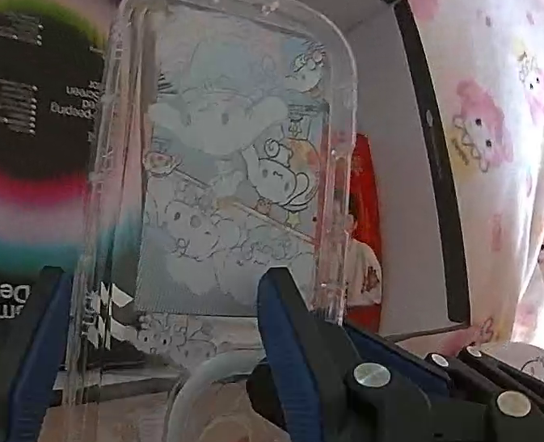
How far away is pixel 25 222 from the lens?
0.581 ft

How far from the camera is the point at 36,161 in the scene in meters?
0.18

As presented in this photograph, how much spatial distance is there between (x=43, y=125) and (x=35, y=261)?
5.8 centimetres

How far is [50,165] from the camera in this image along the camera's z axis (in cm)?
18.9

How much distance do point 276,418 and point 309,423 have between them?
0.145 ft

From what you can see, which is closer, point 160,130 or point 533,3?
point 160,130

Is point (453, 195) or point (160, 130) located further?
point (453, 195)

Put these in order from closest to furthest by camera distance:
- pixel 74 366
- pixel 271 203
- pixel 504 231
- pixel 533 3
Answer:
pixel 74 366
pixel 271 203
pixel 504 231
pixel 533 3

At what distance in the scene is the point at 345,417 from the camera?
0.263 feet

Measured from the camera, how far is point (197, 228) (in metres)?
0.12

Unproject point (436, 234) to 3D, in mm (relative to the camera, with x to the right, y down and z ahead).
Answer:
(109, 11, 317)

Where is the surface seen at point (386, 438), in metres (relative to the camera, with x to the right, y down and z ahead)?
(0.019, 0.034, 0.071)

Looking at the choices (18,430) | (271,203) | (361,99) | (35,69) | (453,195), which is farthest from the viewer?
(361,99)

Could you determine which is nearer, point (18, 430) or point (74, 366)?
point (18, 430)

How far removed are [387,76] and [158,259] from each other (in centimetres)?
28.1

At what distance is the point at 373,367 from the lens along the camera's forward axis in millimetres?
88

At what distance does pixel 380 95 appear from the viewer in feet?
1.16

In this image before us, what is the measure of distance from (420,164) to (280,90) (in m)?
0.22

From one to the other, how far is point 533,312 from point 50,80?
1.544ft

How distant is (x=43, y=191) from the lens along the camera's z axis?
7.26 inches

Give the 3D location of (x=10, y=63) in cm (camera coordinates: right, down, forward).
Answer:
(-10.9, -6.6, 18.1)

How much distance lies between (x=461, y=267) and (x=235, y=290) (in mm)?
218

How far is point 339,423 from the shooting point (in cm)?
7.8
